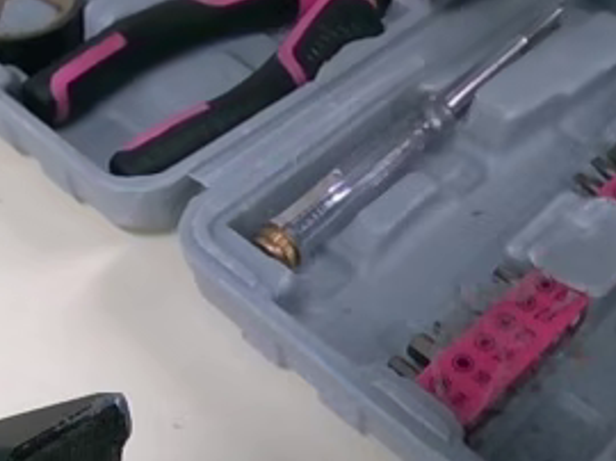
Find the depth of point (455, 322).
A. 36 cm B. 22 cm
B
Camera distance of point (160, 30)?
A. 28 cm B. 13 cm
A
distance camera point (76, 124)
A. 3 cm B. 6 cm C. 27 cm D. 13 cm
C
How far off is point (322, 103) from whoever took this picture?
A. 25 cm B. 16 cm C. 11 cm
A
